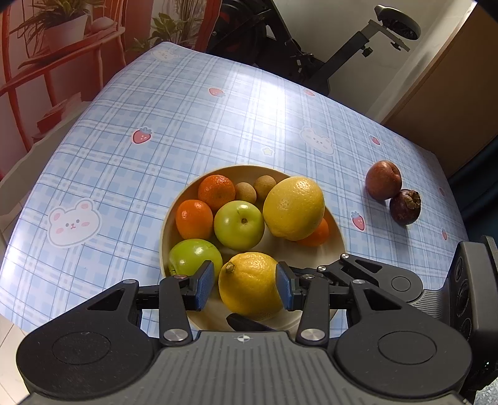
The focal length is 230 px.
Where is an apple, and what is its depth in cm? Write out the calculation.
Position in the image: (239, 224)
Opposite edges: (215, 217), (263, 233)
Apparent size = sqrt((263 - 215)^2 + (233 - 217)^2) = 51 px
Physical size ≈ 4.6 cm
Depth = focal length * physical size / apparent size = 230 * 4.6 / 51 = 20.7 cm
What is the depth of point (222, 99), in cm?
34.9
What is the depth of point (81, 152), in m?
0.235
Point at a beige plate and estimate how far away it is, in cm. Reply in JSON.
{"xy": [296, 255], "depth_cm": 24.9}
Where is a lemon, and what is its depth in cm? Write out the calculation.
Position in the image: (294, 204)
Opposite edges: (285, 238), (302, 177)
Apparent size = sqrt((302 - 285)^2 + (238 - 177)^2) = 63 px
Physical size ≈ 5.9 cm
Depth = focal length * physical size / apparent size = 230 * 5.9 / 63 = 21.5 cm
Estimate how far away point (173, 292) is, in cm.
8.5
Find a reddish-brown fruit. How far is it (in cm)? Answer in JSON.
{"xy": [382, 180], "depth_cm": 30.4}
